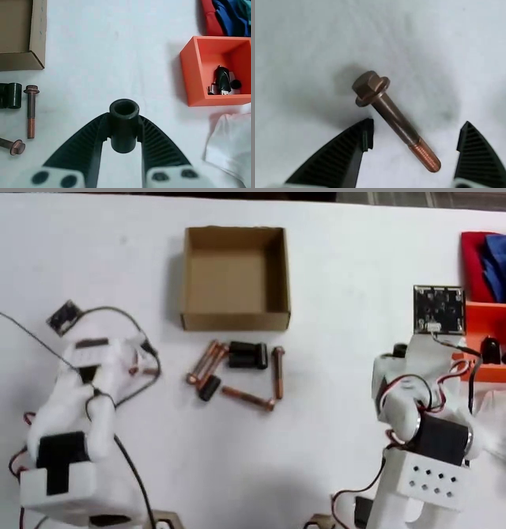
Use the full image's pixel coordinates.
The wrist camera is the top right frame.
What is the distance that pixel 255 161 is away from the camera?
0.381 ft

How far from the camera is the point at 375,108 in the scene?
0.118 meters

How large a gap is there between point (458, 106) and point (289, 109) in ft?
0.337

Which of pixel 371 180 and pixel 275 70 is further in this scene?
pixel 371 180

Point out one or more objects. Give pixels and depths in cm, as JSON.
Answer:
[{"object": "copper-coloured hex-head bolt", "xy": [392, 115], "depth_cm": 11.8}]

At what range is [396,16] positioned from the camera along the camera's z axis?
113 mm

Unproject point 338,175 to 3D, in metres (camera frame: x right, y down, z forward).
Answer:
(-0.018, 0.035, 0.088)

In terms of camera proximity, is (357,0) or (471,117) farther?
(471,117)

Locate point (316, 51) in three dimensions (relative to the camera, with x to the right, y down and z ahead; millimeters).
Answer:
(-34, -23, 109)

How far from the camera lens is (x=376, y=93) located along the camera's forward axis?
10.7 centimetres

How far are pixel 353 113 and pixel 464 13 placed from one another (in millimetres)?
87

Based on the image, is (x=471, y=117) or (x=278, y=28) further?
(x=471, y=117)

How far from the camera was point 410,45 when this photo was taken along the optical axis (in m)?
0.118

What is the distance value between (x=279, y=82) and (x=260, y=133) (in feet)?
0.103

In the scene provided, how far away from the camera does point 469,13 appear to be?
0.119 meters

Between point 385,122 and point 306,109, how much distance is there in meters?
0.047

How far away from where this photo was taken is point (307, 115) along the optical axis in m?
0.116

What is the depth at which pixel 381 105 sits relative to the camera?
0.116m
